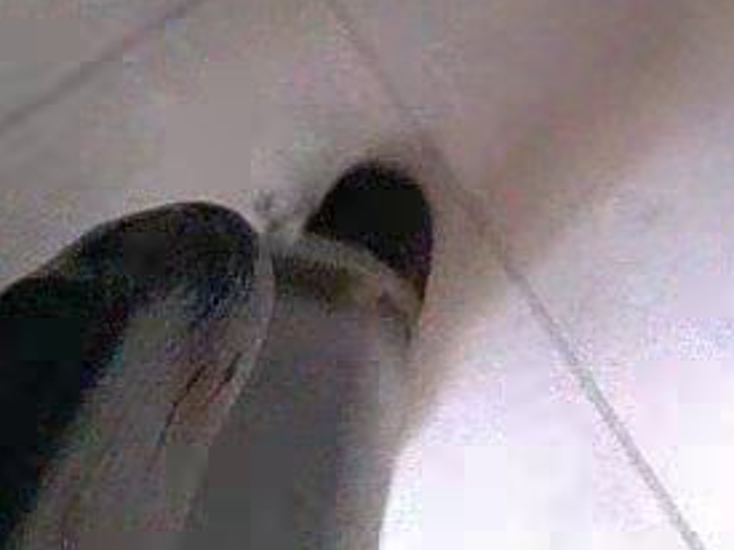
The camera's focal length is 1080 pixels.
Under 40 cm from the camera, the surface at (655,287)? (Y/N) N
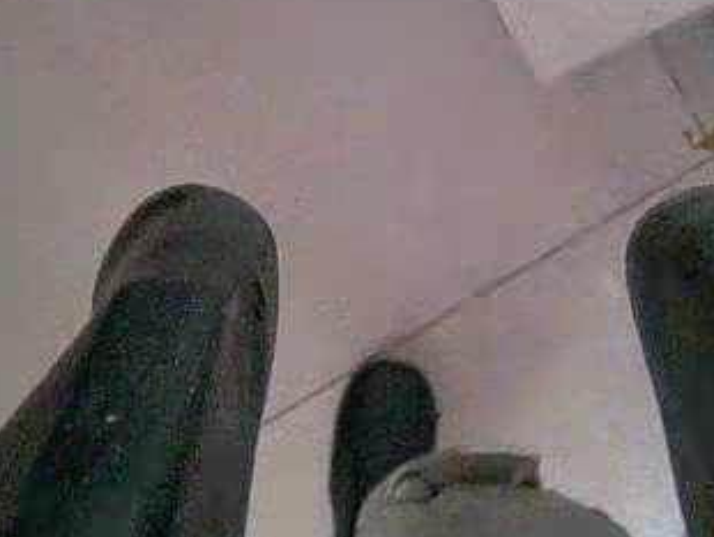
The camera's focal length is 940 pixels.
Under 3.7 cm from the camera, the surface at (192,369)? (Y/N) N
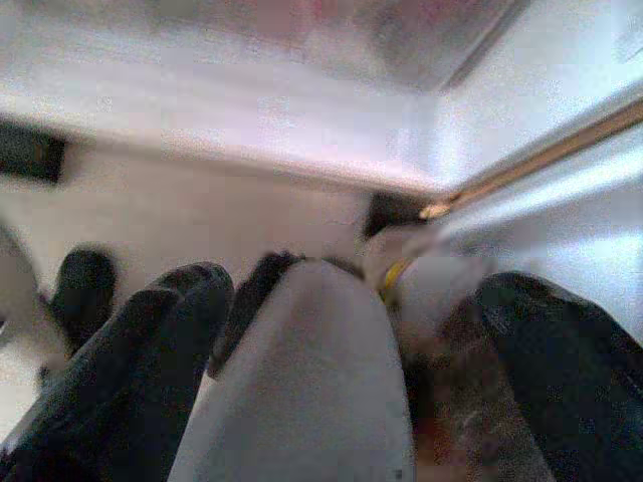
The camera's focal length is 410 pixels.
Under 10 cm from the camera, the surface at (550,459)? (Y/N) Y
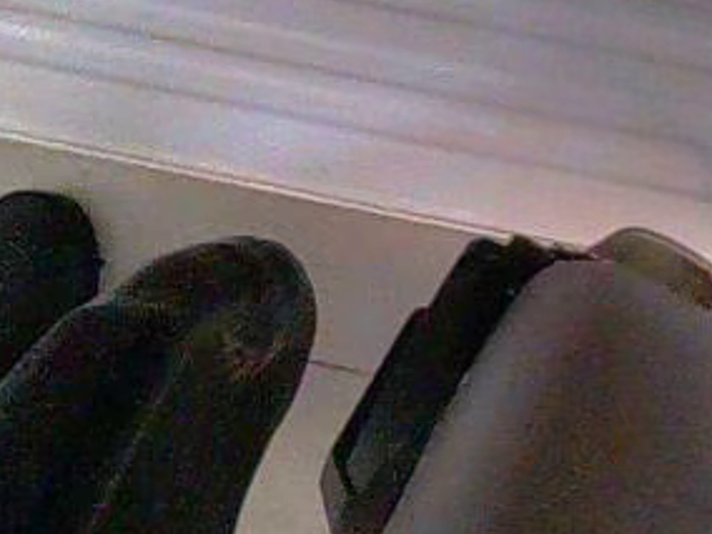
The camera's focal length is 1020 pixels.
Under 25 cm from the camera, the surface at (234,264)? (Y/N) Y
